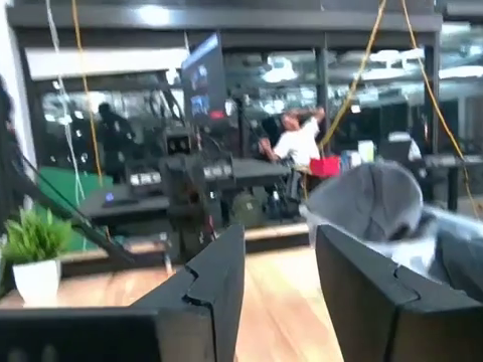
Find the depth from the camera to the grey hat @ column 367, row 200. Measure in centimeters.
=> about 52.0 cm
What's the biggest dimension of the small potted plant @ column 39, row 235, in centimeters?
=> about 15.2 cm
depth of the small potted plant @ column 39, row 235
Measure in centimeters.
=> about 60.4 cm
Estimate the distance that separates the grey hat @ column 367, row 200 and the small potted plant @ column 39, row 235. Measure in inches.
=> about 23.4 in
